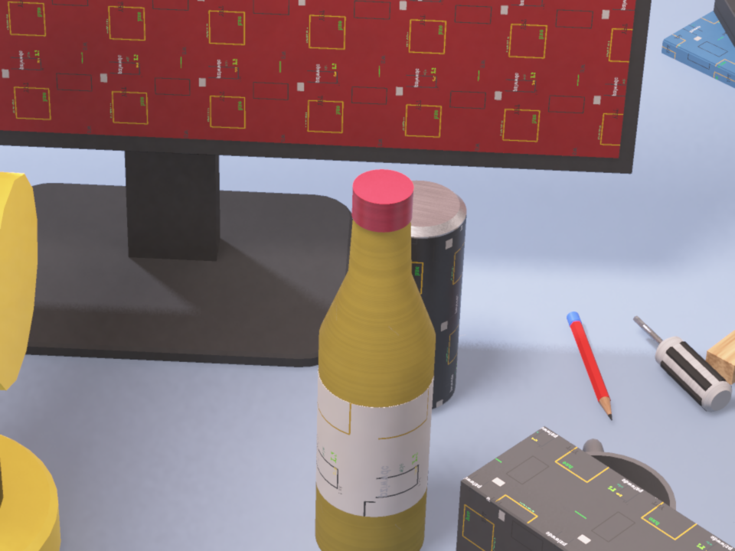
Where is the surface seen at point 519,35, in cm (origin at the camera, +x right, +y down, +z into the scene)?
(8.7, -13.8, 138.5)

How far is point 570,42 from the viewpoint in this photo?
138.6 centimetres

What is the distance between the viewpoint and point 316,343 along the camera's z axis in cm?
143.9

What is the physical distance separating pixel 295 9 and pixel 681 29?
17.72 inches

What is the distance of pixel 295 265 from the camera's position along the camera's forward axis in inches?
59.07

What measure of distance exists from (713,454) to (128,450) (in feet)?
1.097

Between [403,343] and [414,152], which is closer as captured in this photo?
[403,343]

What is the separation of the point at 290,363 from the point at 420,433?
19.4cm

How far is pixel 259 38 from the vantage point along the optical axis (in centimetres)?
139.3

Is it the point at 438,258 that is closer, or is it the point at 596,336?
the point at 438,258

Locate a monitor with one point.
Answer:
[279, 102]

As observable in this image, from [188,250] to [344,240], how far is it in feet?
0.329

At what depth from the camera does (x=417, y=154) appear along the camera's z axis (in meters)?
1.437

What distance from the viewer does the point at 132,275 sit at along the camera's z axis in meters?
1.488

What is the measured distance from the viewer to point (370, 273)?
1197 mm

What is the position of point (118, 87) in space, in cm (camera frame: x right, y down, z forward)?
(-14.6, -11.0, 141.6)

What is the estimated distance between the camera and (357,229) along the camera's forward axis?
3.900 feet

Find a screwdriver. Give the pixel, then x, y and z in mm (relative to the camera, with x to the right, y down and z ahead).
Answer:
(690,370), at (189, 56, 1412)
